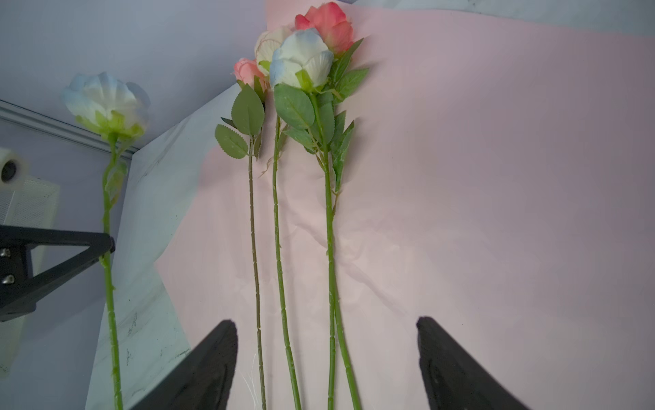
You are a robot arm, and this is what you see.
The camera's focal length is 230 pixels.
Cutting the print down the middle and keeping only the right piece, would you still have most of the paper at <494, 222>?

yes

In a per-half count of items, which half's total, left or right, does the paper at <494, 222> add to?

right

